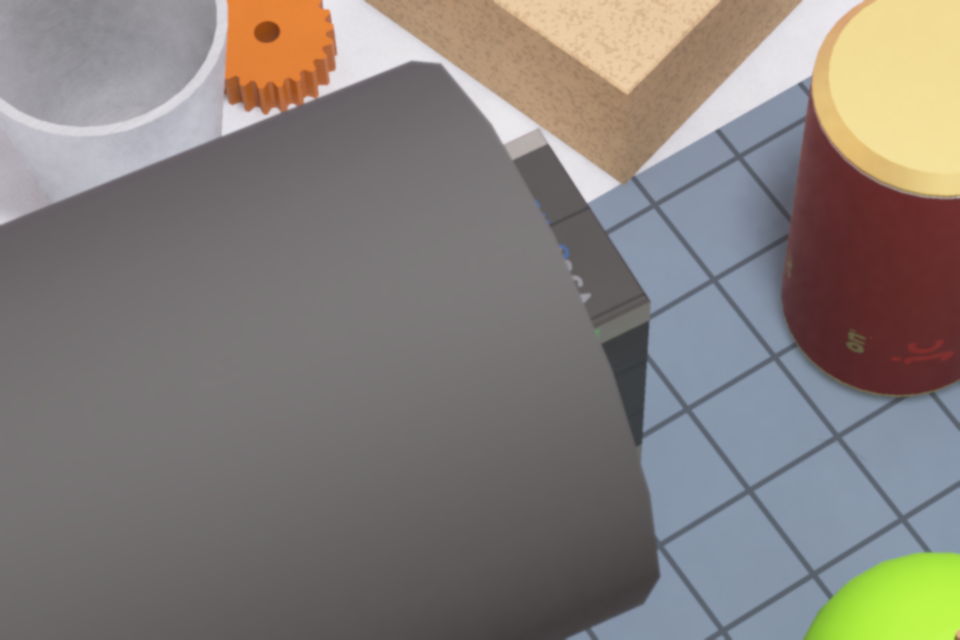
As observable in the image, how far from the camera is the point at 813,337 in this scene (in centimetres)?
80.0

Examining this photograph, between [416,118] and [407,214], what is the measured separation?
20 mm

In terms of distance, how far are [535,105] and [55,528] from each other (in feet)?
1.58

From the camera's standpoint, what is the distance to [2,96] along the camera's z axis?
801mm

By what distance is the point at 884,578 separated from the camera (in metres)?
0.72

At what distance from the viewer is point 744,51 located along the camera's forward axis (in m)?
0.86

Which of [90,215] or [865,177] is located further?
[865,177]

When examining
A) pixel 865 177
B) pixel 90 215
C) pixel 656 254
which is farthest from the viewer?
pixel 656 254

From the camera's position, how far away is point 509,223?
0.40m

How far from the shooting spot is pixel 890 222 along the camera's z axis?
0.72 meters

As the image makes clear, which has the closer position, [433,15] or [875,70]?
[875,70]

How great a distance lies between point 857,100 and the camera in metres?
0.71

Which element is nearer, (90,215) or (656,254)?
(90,215)

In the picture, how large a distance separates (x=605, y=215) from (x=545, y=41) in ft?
0.20

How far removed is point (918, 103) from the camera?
714mm

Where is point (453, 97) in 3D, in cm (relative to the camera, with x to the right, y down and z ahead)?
(-0.4, -3.3, 41.5)

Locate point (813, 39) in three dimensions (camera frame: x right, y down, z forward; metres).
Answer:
(0.105, -0.089, 0.872)

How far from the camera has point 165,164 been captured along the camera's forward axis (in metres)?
0.43

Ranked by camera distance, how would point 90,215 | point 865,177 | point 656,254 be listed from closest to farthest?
point 90,215
point 865,177
point 656,254

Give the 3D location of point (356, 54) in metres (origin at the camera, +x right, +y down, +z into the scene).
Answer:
(-0.039, -0.084, 0.873)

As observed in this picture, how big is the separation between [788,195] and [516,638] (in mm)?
445

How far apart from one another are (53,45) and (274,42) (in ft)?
0.23

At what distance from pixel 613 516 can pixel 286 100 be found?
18.54 inches
